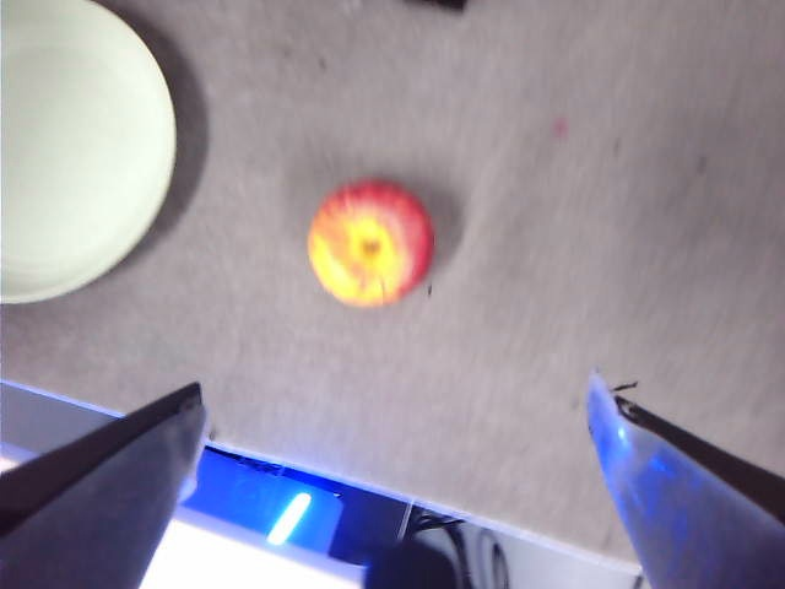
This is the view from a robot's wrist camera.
> How far away along the pointing direction is the apple at pixel (369, 244) from the gripper fingertips? Reply in plain English.
Approximately 16.5 cm.
> Quick sanity check: is the plate at pixel (74, 147) closer than 16 cm to the end effector tips?
Nope
> Can you see if the apple at pixel (369, 244) is left of the fingertips?
Yep
